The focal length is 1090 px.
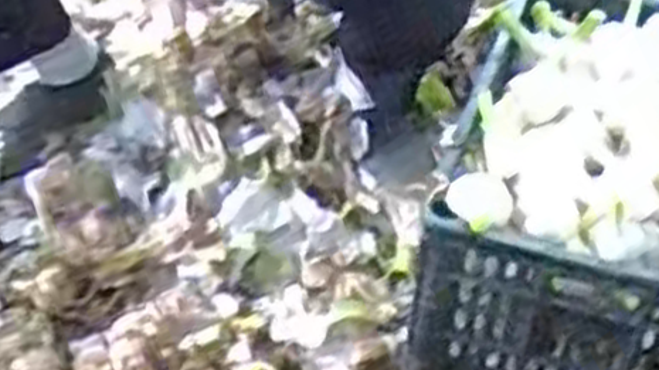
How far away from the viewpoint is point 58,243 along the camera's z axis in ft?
3.75

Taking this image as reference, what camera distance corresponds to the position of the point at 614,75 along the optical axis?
1.02 meters

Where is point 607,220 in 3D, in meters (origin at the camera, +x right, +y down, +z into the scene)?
(0.233, 0.030, 0.903)

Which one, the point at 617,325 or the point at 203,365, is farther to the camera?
the point at 203,365

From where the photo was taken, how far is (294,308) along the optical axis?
3.601 feet

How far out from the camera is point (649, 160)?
0.94 metres

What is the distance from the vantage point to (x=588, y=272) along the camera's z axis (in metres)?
0.86

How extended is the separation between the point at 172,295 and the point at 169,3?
1.821ft

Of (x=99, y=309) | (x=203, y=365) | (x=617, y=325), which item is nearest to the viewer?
(x=617, y=325)

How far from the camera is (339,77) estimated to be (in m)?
1.26

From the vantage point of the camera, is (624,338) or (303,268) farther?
(303,268)

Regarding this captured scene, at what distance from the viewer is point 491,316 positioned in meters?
0.93

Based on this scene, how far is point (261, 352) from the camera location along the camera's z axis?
1034mm

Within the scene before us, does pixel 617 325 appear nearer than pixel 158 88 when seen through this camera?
Yes

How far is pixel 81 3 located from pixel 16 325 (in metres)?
0.69

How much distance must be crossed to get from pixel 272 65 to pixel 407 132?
0.20 metres

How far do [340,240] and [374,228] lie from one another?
0.06 meters

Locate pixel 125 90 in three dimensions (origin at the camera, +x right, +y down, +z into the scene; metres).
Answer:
(-0.237, -0.110, 1.287)

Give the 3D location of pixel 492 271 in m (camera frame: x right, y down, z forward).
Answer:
(0.134, 0.071, 0.891)

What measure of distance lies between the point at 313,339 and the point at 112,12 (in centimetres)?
69.4

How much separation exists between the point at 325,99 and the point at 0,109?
401 mm

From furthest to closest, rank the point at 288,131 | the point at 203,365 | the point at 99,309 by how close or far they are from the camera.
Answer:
1. the point at 288,131
2. the point at 99,309
3. the point at 203,365

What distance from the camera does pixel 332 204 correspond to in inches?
45.89
